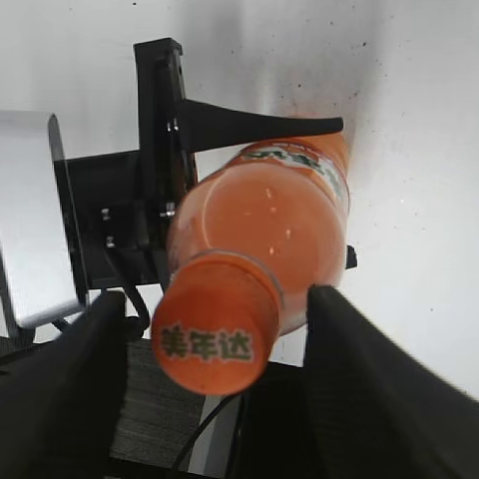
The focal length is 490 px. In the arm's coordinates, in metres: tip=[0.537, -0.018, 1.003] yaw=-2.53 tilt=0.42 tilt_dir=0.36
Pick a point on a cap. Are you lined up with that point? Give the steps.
Cap: pixel (215, 344)
Spot straight below the gripper: (217, 324)
Offset right in the picture ~ 0.004 m
Offset up in the picture ~ 0.002 m
Picture right, in the arm's axes = (cos(yaw), sin(yaw)) = (cos(-2.53), sin(-2.53)) = (-0.819, -0.574)
Picture up, in the arm's axes = (-sin(yaw), cos(yaw)) = (0.574, -0.819)
Move = offset right * picture right + offset up * picture up = 0.004 * (-0.819, -0.574) + 0.002 * (0.574, -0.819) = (-0.002, -0.004) m
Goal = tip + move = (0.537, -0.018) + (-0.002, -0.004) = (0.535, -0.022) m
Length of the move = sqrt((-0.002)**2 + (-0.004)**2) = 0.004 m
Lined up (within 0.02 m)? 0.004 < 0.02, so yes
